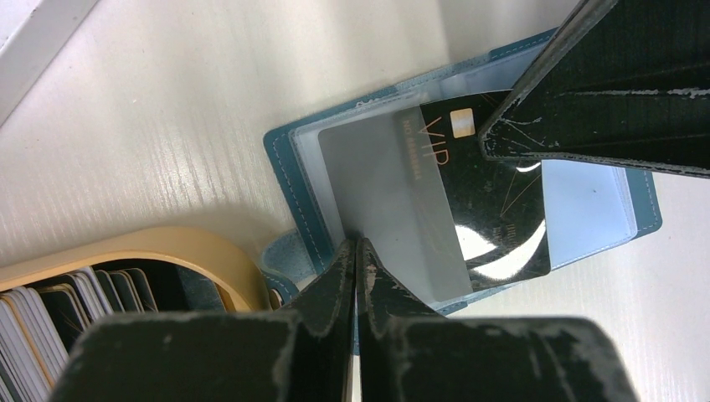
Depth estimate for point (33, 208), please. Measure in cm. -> Point (33, 208) sits about 13.6 cm away.
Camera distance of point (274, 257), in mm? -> About 146 mm.
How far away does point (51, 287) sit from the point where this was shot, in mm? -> Depth: 113 mm.
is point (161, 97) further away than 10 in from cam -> No.
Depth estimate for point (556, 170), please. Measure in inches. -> Approximately 6.1 in.
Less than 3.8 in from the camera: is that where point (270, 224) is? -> No.
